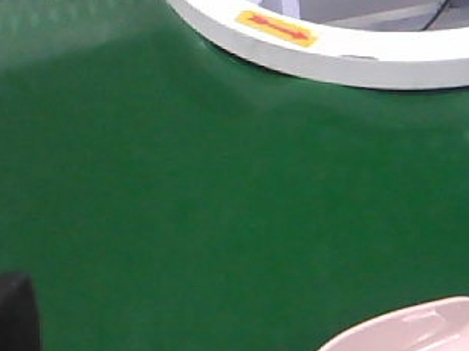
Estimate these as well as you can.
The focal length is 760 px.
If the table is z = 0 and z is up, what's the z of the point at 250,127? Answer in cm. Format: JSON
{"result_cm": 0.0}
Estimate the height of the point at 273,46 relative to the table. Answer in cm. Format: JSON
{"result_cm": 3.4}
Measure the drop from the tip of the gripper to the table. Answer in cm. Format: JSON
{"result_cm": 32.9}
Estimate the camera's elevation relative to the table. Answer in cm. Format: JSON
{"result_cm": 43.4}
